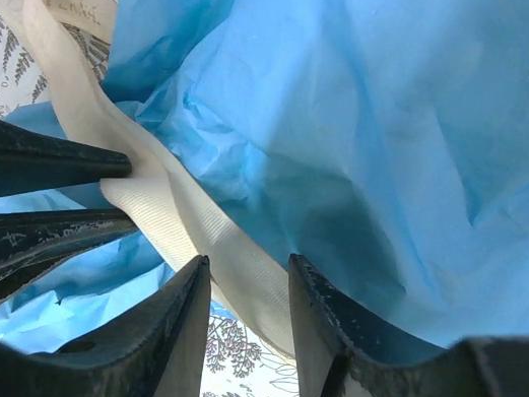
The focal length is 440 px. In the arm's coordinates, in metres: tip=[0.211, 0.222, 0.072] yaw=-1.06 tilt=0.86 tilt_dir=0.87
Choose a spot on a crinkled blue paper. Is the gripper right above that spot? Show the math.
Crinkled blue paper: at (412, 111)
Spot straight below the gripper: (248, 264)
Offset right in the picture ≈ 0.052 m
Offset up in the picture ≈ 0.045 m
Picture right, in the arm's axes = (cos(yaw), sin(yaw)) = (cos(-1.06), sin(-1.06)) = (0.489, -0.872)
Picture up, in the arm's axes = (-sin(yaw), cos(yaw)) = (0.872, 0.489)
Move = offset right × picture right + offset up × picture up = 0.052 × (0.489, -0.872) + 0.045 × (0.872, 0.489) = (0.065, -0.023) m
Target = tip + move = (0.211, 0.222) + (0.065, -0.023) = (0.276, 0.199) m
Length of the move = √(0.065² + (-0.023)²) = 0.069 m
Lined up (within 0.02 m)? 0.069 ≥ 0.02, so no
